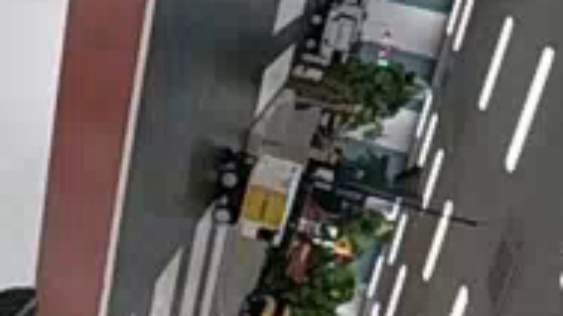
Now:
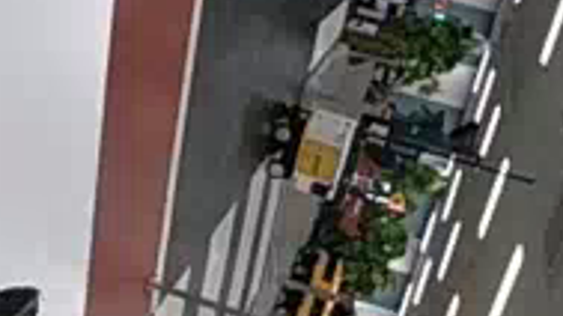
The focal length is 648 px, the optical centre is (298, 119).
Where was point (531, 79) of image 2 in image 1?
[471, 123]
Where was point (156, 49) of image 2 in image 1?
[100, 95]
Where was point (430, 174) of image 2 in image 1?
[376, 218]
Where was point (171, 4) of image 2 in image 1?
[116, 50]
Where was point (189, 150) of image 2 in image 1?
[133, 196]
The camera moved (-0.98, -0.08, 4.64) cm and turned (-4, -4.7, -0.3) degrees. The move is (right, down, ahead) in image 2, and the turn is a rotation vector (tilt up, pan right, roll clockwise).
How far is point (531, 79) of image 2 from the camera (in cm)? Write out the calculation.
Match in image 1: (471, 123)
Lens distortion: small
Without the rotation = (471, 123) rotated by (4, 4.7, 0.3) degrees = (530, 78)
Disparity in x = 530 − 531 = -1 px, too small to triangulate
Estimated depth ≈ 892.0 cm
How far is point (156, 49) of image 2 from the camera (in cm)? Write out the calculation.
Match in image 1: (100, 95)
Lens distortion: small
Without the rotation = (100, 95) rotated by (4, 4.7, 0.3) degrees = (156, 50)
Disparity in y = 50 − 49 = 1 px, too small to triangulate
Estimated depth ≈ 288.5 cm
